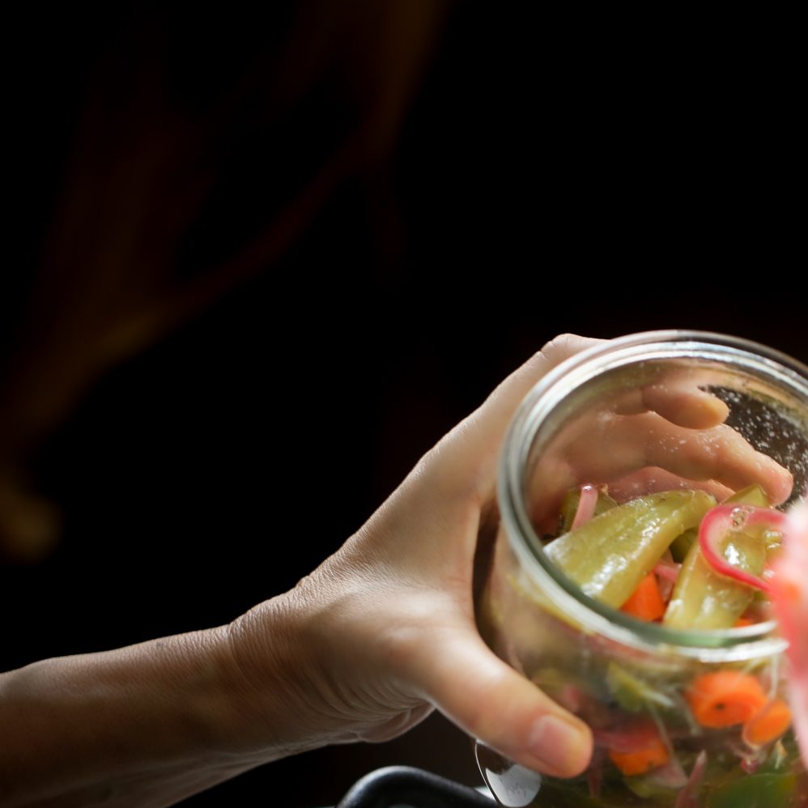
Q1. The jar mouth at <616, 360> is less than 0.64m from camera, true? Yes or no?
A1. Yes

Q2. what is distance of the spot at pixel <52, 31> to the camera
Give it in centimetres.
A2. 64.9cm

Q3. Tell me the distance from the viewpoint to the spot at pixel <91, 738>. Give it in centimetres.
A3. 58.0cm

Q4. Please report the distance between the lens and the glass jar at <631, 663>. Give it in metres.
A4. 0.443m

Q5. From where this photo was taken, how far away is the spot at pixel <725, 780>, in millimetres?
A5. 466mm

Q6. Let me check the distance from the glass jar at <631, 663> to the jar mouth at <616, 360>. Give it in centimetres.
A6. 9.2cm

